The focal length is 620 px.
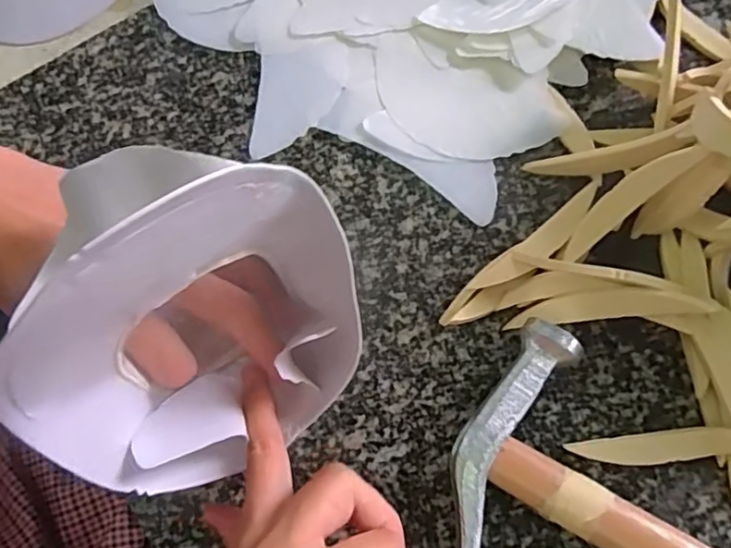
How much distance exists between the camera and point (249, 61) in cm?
37.2

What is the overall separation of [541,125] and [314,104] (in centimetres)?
12.8

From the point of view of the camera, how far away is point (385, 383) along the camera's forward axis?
315 mm

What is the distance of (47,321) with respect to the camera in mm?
175

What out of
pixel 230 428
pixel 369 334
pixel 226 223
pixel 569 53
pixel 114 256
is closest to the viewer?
pixel 114 256

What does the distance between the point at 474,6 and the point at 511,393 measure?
0.23 metres

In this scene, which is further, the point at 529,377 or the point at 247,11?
the point at 247,11

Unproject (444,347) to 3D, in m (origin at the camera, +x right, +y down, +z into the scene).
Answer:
(0.040, 0.038, 0.321)

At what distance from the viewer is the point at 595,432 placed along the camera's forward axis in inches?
12.15

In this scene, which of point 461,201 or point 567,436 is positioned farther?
point 461,201

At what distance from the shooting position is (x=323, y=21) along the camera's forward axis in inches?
14.68

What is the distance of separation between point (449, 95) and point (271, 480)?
23.2 centimetres

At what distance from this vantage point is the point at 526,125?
0.35m

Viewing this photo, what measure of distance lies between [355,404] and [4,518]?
10.78 inches

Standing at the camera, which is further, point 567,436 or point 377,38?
point 377,38

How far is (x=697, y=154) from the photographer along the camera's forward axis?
28.0cm

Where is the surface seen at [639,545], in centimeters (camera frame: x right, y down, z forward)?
(11.6, 11.5, 27.3)

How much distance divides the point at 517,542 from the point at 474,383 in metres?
0.07

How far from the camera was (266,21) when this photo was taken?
37.3cm

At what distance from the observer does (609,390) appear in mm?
316

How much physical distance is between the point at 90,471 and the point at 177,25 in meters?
0.27

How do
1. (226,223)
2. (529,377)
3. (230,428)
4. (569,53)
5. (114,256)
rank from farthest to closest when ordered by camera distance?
(569,53)
(529,377)
(230,428)
(226,223)
(114,256)

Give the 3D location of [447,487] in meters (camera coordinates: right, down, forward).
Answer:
(0.039, 0.102, 0.300)
